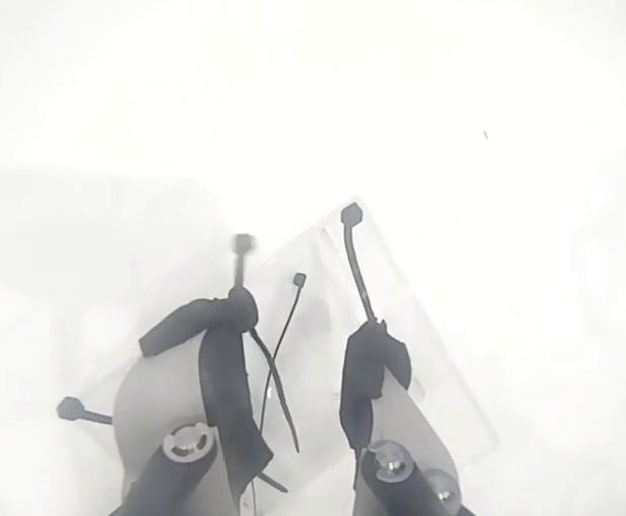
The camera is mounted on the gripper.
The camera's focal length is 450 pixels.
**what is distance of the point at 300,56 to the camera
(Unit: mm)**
The point at 300,56 has a depth from the camera of 161 mm.

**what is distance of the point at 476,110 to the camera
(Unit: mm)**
The z-distance from the camera to the point at 476,110 is 176 mm.

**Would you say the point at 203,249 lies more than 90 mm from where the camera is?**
Yes

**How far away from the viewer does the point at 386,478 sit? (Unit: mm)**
In camera coordinates, the point at 386,478 has a depth of 70 mm.

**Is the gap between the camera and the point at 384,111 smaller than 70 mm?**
No

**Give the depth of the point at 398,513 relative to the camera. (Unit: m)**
Measured from the camera, the point at 398,513 is 0.066 m away.

